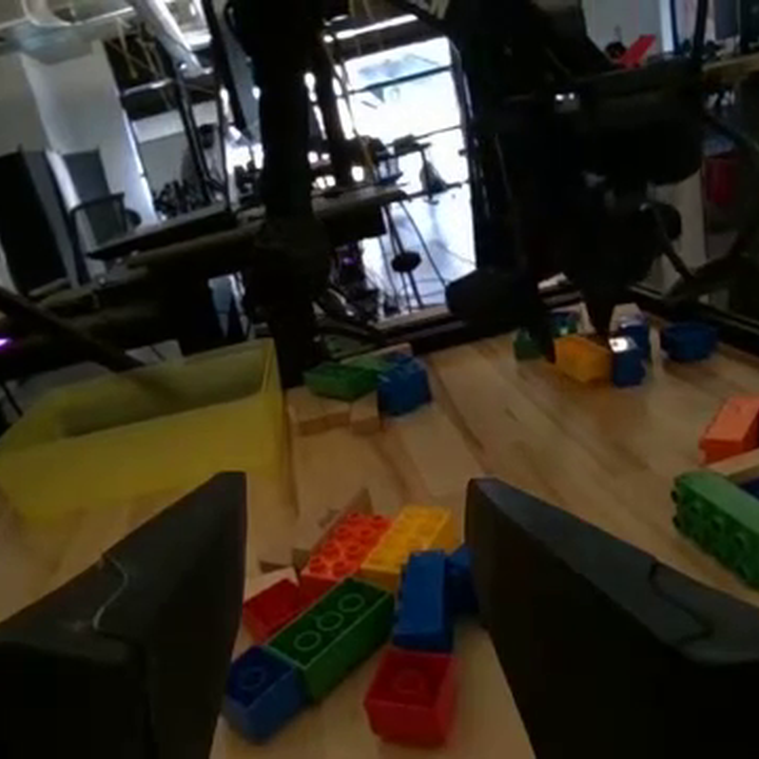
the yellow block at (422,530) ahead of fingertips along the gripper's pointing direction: 251 mm.
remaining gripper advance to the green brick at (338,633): 172 mm.
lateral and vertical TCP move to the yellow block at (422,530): Right 61 mm; down 166 mm.
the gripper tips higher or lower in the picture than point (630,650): Higher.
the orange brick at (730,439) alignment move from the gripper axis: Right 235 mm; down 111 mm.
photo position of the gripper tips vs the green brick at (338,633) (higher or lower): Higher.
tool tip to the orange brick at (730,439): 368 mm.
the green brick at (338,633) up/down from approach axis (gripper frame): Down 173 mm.
